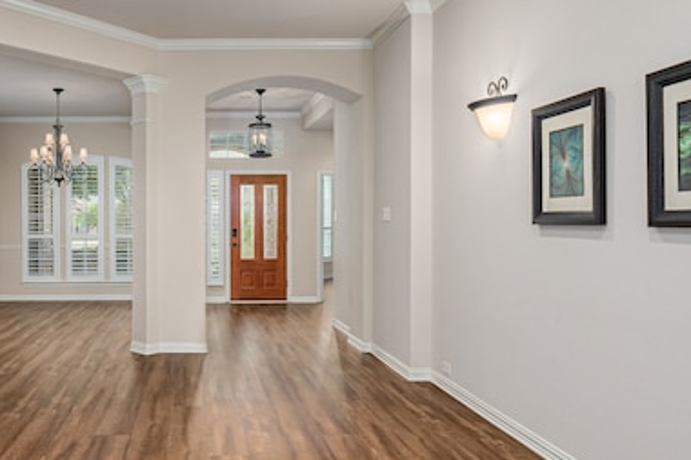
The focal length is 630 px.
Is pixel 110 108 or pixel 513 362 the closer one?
pixel 513 362

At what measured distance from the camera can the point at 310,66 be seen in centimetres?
599

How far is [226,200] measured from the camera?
1003 centimetres

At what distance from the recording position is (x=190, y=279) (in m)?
5.86

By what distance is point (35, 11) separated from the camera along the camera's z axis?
4.73m

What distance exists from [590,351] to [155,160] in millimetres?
4133

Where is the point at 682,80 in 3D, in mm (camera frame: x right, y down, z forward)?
(1236, -550, 2583)

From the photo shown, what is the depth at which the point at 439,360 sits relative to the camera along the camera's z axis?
191 inches

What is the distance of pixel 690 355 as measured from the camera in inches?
99.8

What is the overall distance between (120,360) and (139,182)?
1.66m

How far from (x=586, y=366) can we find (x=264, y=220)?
24.3ft

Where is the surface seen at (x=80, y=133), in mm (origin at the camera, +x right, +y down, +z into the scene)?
(-4206, -1538, 9621)

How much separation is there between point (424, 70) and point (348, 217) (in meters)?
2.43

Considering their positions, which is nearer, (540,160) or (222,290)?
(540,160)

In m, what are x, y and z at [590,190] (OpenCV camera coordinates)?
(1.12, -0.18, 3.15)

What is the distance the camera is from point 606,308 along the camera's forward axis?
9.89 ft

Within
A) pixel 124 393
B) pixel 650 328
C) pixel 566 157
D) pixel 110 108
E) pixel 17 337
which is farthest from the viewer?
pixel 110 108

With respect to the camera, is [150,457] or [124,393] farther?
[124,393]

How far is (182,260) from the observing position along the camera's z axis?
5862 millimetres

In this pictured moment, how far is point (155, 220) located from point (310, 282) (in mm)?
4655

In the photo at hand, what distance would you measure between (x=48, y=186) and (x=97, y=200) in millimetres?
781

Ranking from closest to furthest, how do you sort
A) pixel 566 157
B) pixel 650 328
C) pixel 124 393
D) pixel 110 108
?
pixel 650 328
pixel 566 157
pixel 124 393
pixel 110 108

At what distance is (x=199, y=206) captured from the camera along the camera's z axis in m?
5.89
